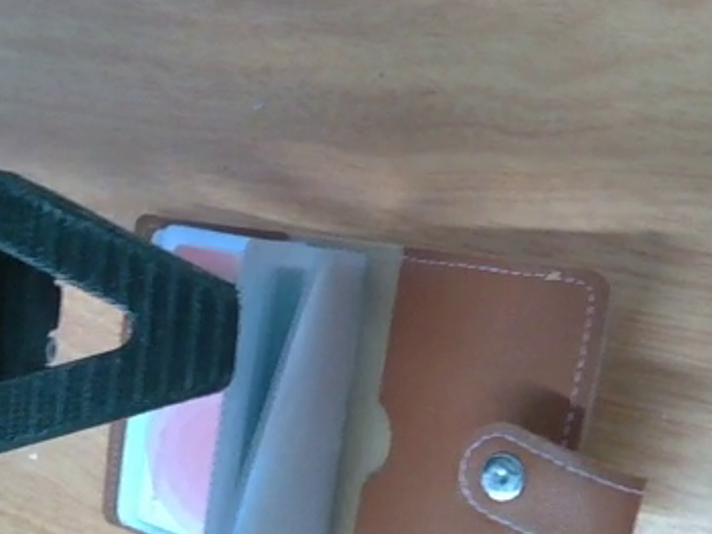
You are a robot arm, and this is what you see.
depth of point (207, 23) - 0.259 meters
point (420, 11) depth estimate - 0.222 meters
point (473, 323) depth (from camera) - 0.190 meters
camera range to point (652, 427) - 0.183 meters
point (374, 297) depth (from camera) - 0.210 meters
